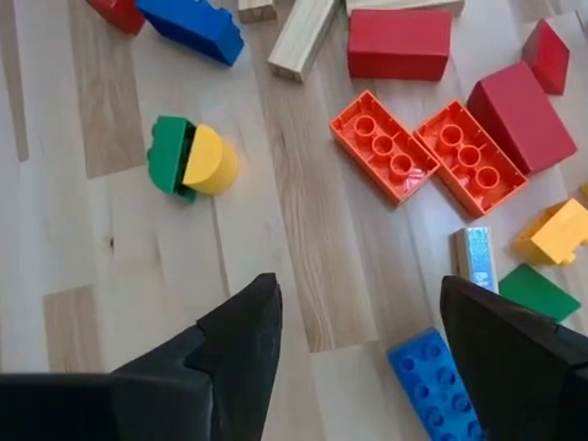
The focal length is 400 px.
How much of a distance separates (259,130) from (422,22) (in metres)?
0.123

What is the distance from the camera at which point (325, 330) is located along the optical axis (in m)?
0.248

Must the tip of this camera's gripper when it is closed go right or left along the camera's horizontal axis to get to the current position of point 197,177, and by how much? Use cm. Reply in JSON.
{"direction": "left", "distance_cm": 7.7}

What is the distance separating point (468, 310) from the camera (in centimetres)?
8.6

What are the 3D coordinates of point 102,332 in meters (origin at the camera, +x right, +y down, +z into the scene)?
(-0.128, 0.076, 0.278)

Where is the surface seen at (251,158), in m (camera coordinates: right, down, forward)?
(-0.028, -0.042, 0.274)

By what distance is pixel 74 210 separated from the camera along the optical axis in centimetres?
29.6

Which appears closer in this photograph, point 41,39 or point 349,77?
point 349,77

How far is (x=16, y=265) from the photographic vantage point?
0.980 feet

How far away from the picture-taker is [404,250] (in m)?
0.245

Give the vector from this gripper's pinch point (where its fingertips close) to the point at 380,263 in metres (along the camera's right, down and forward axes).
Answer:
(0.034, 0.008, 0.139)

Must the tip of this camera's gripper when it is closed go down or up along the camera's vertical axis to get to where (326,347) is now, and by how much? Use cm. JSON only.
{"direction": "down", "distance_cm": 5.9}

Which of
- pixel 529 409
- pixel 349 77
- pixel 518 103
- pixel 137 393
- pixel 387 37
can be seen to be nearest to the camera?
pixel 137 393

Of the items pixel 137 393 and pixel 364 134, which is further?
pixel 364 134

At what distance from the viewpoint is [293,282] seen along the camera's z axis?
257mm

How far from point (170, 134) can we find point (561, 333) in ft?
0.767

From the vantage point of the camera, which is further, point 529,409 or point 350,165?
point 350,165

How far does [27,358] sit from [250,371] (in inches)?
10.97

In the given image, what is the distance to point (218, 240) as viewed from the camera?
271 millimetres

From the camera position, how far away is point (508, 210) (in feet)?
0.772

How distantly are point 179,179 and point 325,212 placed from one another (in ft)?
0.304

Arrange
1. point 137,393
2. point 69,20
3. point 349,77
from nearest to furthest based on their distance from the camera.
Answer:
point 137,393
point 349,77
point 69,20

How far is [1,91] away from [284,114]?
22.4 cm

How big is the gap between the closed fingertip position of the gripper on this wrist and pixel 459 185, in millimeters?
141

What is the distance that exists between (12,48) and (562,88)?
39.9cm

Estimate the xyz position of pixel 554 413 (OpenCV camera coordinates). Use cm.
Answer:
(4.1, 3.0, 5.9)

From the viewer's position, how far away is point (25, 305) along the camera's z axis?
11.52 inches
